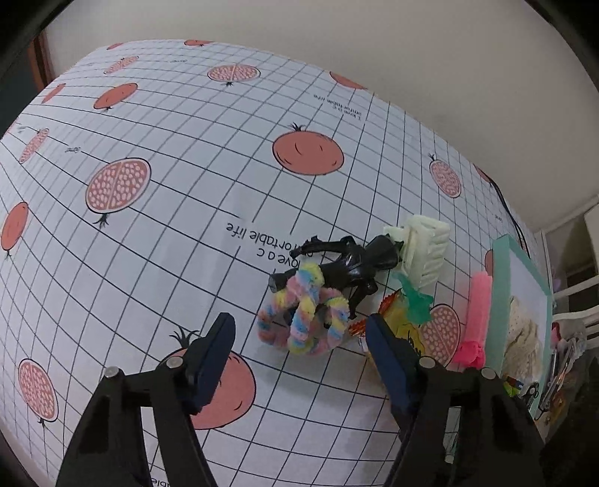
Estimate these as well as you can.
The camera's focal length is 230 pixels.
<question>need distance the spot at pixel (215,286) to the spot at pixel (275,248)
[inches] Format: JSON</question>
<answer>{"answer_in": 2.0}</answer>
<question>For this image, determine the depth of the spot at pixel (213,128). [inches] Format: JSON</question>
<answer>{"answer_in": 7.4}</answer>
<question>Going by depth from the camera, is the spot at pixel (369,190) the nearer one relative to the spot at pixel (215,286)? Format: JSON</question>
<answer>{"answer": false}</answer>
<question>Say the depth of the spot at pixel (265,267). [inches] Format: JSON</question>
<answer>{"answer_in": 6.2}</answer>
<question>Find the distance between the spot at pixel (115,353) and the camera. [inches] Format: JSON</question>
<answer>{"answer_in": 4.3}</answer>
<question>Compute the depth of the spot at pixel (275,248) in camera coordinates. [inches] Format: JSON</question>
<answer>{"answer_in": 6.4}</answer>
